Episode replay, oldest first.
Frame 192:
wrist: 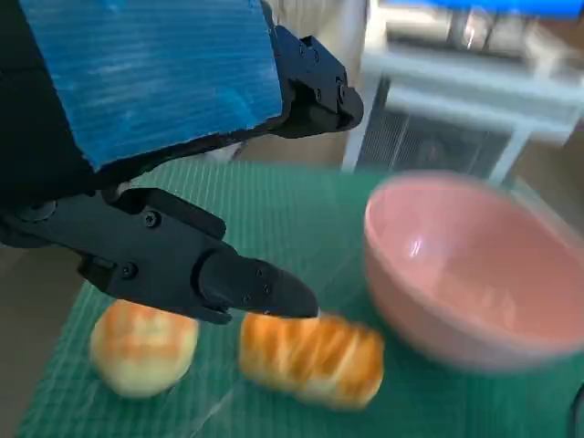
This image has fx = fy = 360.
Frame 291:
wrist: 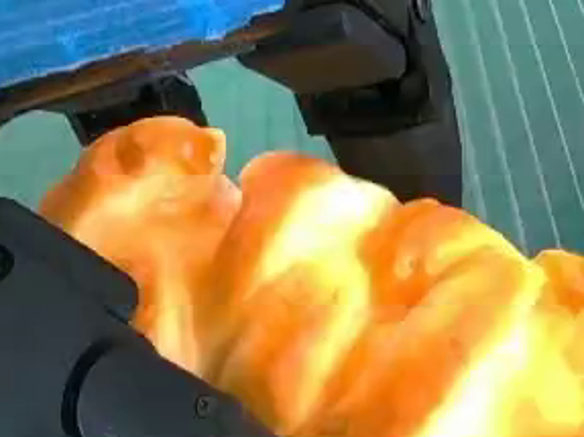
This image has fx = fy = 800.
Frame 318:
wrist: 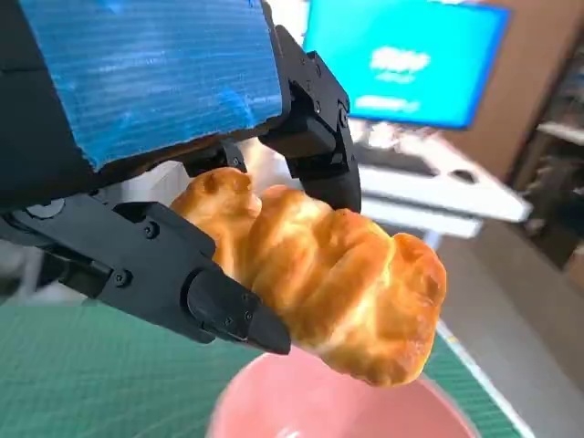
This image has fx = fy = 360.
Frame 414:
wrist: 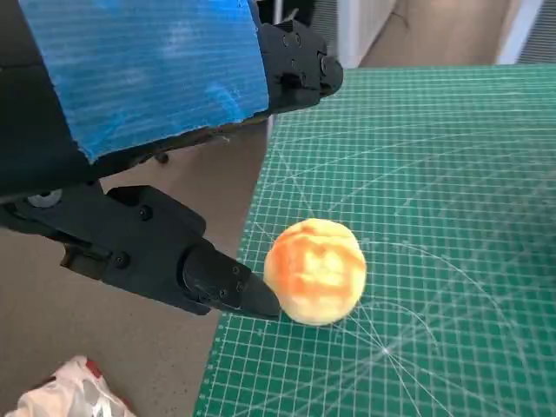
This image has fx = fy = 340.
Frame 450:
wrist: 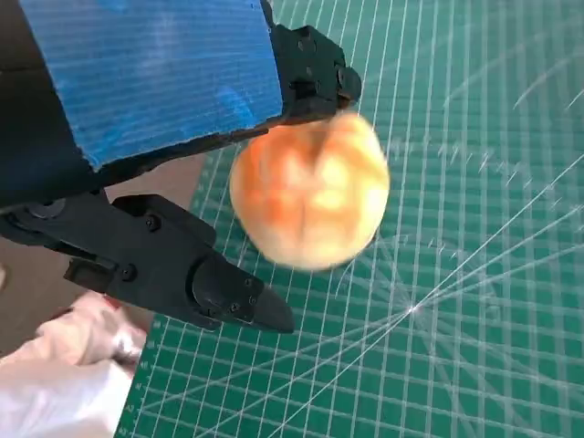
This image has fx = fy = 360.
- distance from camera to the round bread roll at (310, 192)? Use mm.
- 135 millimeters
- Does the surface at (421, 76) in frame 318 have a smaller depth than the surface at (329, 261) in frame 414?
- No
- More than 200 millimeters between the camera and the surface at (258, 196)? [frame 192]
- Yes
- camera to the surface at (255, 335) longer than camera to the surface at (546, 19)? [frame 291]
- No
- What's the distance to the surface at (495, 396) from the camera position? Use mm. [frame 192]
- 284 millimeters
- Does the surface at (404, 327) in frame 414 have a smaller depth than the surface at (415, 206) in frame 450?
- No
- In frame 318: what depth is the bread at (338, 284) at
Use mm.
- 123 millimeters
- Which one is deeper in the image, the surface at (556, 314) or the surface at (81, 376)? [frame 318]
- The surface at (556, 314)
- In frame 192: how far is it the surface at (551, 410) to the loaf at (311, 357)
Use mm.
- 203 millimeters
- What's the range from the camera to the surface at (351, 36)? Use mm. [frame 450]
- 228 millimeters
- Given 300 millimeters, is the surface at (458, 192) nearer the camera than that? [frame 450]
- Yes
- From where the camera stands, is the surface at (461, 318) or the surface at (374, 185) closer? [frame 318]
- The surface at (374, 185)
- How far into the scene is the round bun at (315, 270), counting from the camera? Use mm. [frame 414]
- 214 millimeters
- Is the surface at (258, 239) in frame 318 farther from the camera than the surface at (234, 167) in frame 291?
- No
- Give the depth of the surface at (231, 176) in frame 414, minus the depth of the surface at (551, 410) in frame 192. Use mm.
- 1155 millimeters
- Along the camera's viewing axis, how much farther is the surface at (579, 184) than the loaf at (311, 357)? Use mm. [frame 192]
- 1851 millimeters
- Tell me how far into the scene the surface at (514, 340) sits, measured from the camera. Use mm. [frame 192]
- 218 millimeters
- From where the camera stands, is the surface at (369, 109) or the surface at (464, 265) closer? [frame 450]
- The surface at (464, 265)
